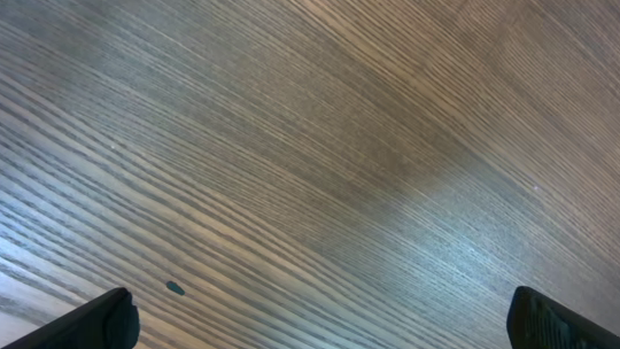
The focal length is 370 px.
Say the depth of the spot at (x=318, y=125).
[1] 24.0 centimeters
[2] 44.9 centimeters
1
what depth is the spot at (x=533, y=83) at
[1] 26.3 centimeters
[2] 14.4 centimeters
1
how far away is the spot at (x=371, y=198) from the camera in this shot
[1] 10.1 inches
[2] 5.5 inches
1
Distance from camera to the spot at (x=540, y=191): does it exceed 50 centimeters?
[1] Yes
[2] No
2
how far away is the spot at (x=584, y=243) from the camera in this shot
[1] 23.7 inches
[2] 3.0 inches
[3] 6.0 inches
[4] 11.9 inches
4
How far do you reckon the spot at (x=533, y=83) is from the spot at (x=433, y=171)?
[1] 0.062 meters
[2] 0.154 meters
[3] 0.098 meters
3
